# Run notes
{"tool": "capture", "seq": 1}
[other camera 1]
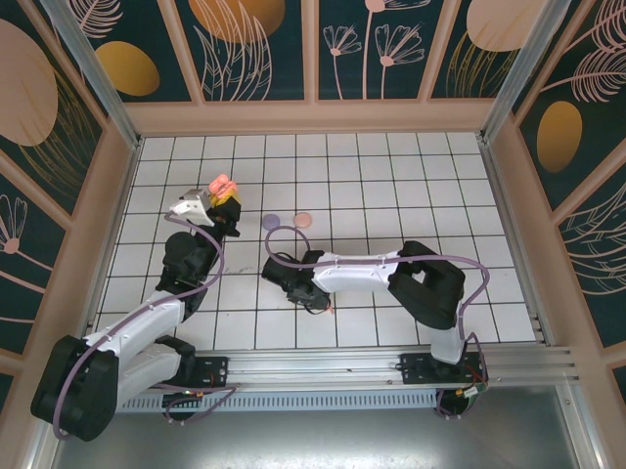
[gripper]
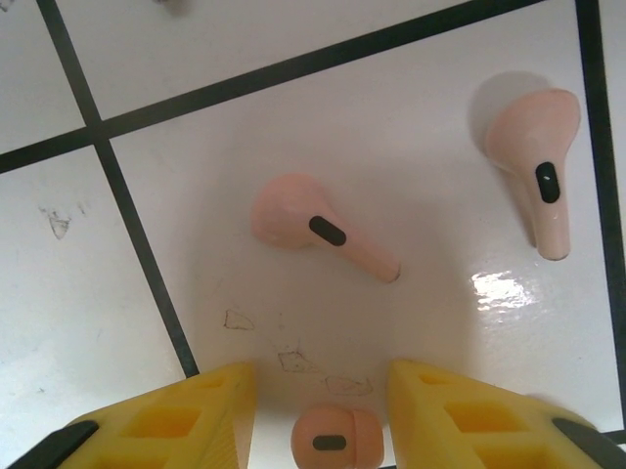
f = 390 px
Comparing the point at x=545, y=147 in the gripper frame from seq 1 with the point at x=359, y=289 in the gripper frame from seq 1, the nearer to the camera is the point at x=545, y=147 in the gripper frame from seq 1.
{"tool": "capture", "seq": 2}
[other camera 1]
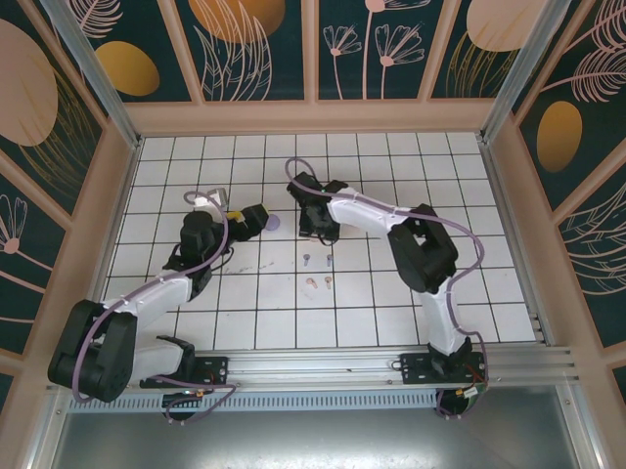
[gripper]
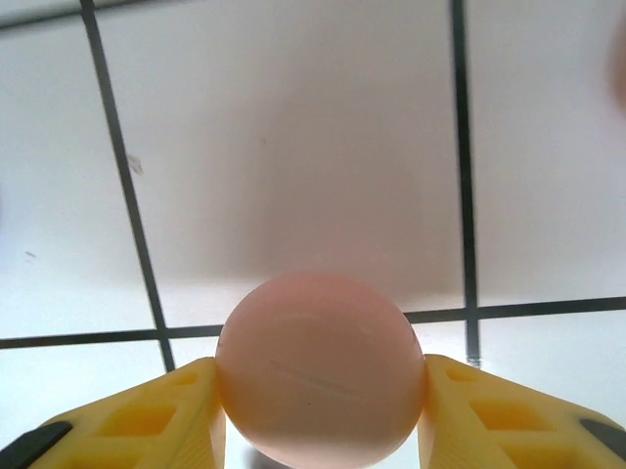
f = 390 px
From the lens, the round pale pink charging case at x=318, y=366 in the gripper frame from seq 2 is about 0.084 meters away.
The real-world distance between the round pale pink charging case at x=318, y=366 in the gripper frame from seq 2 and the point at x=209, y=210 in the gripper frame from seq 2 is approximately 0.060 meters.
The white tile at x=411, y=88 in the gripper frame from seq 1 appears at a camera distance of 0.076 meters.
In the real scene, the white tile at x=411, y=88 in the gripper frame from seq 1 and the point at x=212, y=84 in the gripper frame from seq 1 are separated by 0.040 meters, point to point.
